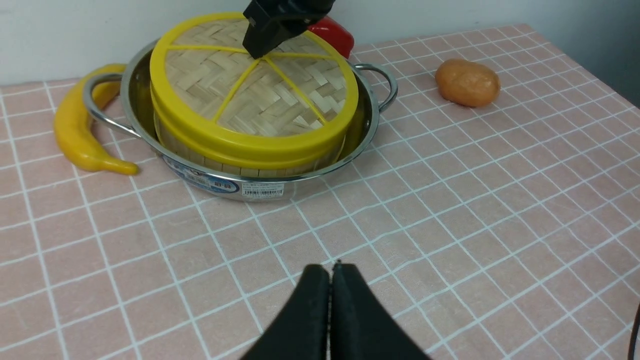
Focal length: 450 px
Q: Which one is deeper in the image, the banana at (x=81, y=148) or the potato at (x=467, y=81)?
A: The potato
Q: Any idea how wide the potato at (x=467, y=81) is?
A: 63 mm
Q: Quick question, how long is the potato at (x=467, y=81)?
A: 94 mm
